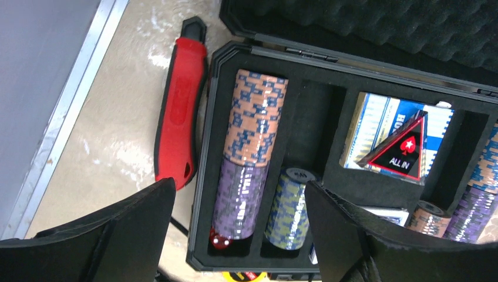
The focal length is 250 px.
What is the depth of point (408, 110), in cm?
21.1
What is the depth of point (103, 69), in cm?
21.6
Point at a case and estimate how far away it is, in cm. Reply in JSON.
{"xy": [334, 63], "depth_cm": 19.5}
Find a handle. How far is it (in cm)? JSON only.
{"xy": [175, 165], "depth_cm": 23.3}
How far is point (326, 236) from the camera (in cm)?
10.7
